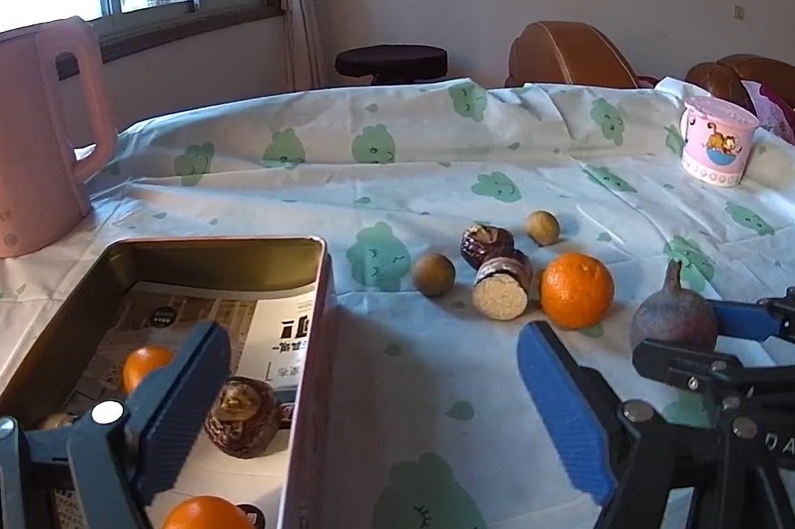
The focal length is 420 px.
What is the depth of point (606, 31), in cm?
205.5
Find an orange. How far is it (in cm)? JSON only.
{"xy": [574, 288], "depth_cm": 20.7}
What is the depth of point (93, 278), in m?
0.213
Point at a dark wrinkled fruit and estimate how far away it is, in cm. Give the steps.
Pixel: (484, 241)
Edge pixels: (460, 254), (507, 230)
Size in the image = sqrt((507 - 460)**2 + (254 - 230)**2) = 53 px
Actual size ~ 3.6 cm
Distance from the camera = focal length * actual size / size in the image = 420 * 3.6 / 53 = 28.5 cm
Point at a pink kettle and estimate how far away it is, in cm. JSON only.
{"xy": [25, 174], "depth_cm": 29.2}
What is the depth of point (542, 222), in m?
0.285
